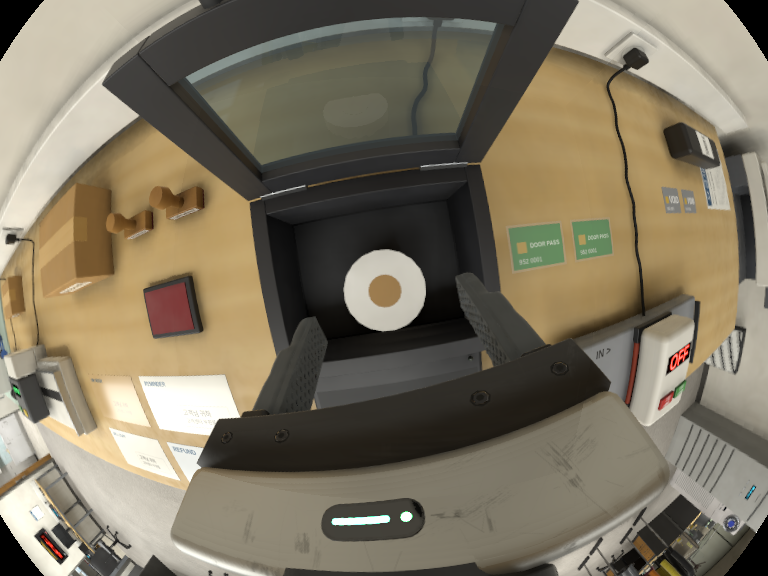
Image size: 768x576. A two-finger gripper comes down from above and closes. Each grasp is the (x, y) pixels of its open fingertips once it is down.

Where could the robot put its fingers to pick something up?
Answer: [[173, 174], [173, 227]]

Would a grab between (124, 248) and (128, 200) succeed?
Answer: Yes

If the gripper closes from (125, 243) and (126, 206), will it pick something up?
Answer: Yes

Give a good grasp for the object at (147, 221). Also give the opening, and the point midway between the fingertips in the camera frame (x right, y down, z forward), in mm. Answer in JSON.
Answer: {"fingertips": [[124, 209], [125, 240]], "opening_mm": 49, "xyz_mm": [-382, -93, 256]}

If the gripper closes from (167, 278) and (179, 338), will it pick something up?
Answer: Yes

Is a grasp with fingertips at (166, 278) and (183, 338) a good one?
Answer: Yes

